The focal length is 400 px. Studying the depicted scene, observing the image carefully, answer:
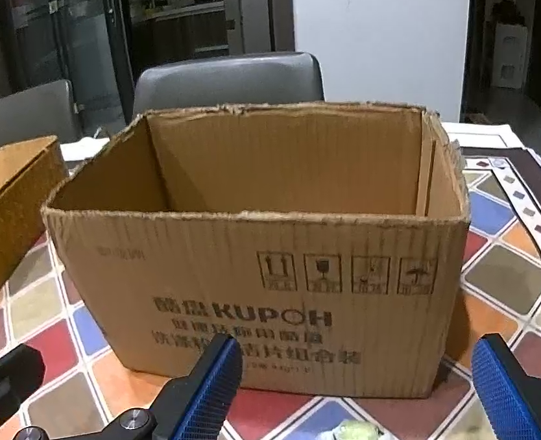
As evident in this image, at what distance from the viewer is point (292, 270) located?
179 millimetres

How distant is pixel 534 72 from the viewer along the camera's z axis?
2.571 metres

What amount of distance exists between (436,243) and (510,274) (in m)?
0.214

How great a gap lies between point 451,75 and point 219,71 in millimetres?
903

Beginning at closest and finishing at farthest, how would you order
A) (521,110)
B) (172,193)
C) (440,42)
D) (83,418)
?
(83,418)
(172,193)
(440,42)
(521,110)

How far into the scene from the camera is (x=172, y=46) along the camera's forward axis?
322.3 cm

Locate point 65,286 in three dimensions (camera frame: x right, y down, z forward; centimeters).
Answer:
(-22.2, 6.7, 38.4)

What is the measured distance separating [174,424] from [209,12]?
3467 mm

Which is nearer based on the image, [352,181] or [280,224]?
[280,224]

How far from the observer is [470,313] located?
0.282 m

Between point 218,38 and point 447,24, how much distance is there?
2.428 meters

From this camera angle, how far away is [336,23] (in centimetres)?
118.8

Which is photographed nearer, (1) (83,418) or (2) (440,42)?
(1) (83,418)

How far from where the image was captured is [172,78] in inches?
27.64

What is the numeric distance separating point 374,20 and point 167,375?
1232 mm

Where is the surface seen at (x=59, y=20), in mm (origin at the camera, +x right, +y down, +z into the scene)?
(-987, -861, 1443)

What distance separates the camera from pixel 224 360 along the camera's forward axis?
107mm

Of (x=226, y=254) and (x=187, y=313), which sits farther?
(x=187, y=313)

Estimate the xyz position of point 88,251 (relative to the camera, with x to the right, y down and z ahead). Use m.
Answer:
(-0.102, 0.016, 0.207)

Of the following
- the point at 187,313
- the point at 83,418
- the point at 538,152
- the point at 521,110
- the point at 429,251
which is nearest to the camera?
the point at 429,251

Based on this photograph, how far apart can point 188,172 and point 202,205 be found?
0.107 feet

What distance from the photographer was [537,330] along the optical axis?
0.253 meters

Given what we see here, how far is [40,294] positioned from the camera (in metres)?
0.379
